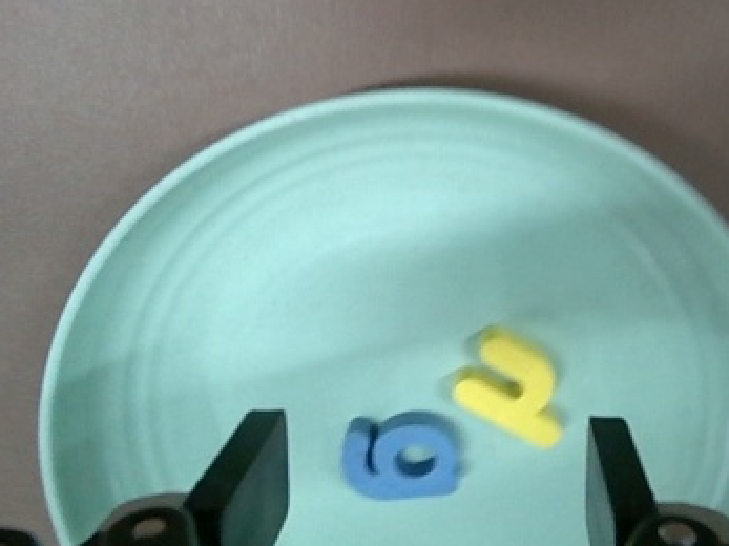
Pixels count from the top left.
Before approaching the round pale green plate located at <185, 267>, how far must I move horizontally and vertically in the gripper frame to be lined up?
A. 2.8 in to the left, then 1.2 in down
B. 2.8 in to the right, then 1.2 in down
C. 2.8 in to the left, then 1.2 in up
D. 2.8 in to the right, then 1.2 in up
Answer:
C
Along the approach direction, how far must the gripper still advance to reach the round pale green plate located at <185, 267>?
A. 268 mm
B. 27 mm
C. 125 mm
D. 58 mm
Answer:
D
